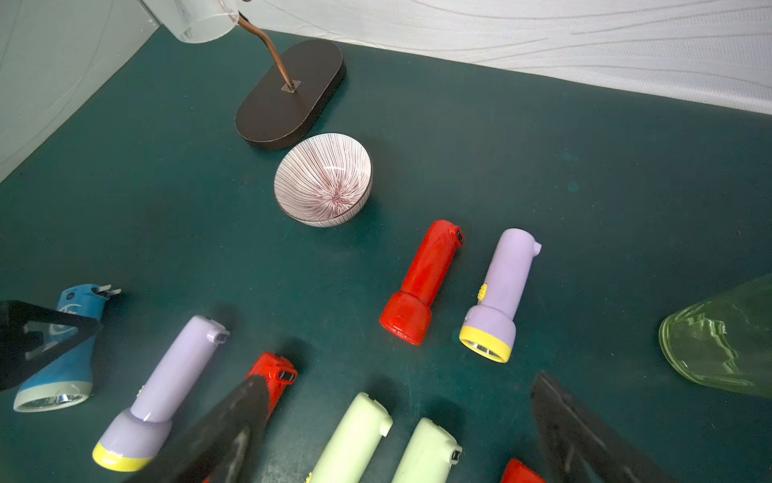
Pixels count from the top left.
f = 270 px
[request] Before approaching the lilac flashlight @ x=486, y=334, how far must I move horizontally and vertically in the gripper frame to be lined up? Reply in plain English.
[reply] To center the lilac flashlight @ x=486, y=334 on the tool axis, the gripper moves 79 mm right and 89 mm down.
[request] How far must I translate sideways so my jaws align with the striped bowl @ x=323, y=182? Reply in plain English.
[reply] The off-center distance of the striped bowl @ x=323, y=182 from the gripper centerline is 95 mm left.
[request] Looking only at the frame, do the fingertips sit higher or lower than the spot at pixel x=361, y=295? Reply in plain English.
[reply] The fingertips are lower in the frame.
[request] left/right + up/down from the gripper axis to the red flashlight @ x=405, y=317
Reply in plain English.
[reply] The alignment correction needed for the red flashlight @ x=405, y=317 in the gripper frame is 9 mm right and 89 mm down.
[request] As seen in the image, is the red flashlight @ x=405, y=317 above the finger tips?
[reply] Yes.
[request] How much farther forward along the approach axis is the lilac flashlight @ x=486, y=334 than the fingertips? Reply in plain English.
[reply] Along where the gripper points, the separation between its tips and the lilac flashlight @ x=486, y=334 is 114 mm.
